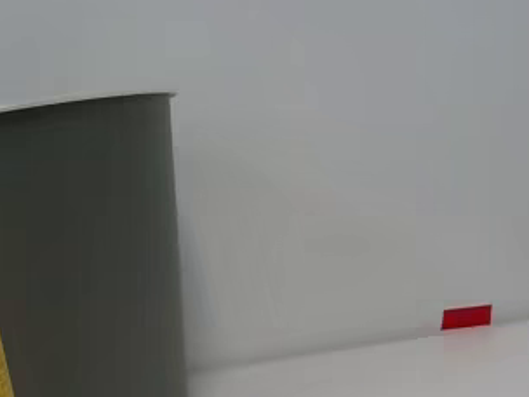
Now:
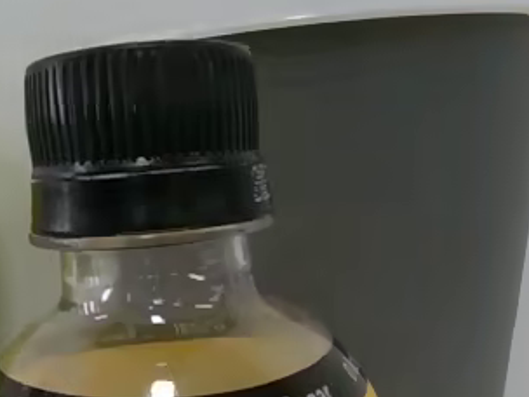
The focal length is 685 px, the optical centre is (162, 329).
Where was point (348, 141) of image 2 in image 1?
[31, 174]
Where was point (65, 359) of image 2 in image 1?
out of view
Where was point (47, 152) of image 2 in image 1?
out of view
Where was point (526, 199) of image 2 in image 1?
[158, 197]
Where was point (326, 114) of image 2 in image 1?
[15, 160]
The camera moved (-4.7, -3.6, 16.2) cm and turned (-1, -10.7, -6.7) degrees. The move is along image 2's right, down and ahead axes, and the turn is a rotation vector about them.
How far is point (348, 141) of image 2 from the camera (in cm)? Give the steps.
Same point in image 1: (31, 174)
Lens distortion: small
With the camera's turn undone = (31, 174) rotated by (1, 10.7, 6.7) degrees = (179, 157)
Disparity in x = 179 - 348 = -169 px
Pixels from centre = 179 - 162 = 17 px
Depth = (focal length * move right - pixels from centre * move ahead) / disparity = (685 * (-4.7) - 17 * 16.2) / (-169) = (-3219.5 - 275.4) / (-169) = -3494.9 / (-169) = 20.7 cm
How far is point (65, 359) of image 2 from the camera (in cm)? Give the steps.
Same point in image 1: out of view, so can't triangulate
Depth ~ 8.2 cm
